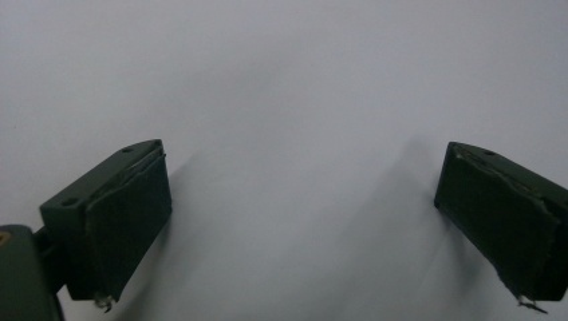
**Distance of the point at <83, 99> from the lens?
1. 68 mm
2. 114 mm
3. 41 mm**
2

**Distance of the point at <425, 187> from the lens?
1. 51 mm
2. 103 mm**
2

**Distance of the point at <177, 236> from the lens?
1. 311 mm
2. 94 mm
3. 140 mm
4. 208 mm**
2

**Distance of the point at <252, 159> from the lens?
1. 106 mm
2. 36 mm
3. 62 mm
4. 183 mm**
1

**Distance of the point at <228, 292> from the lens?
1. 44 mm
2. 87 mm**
2

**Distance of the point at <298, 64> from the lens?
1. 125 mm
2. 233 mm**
1

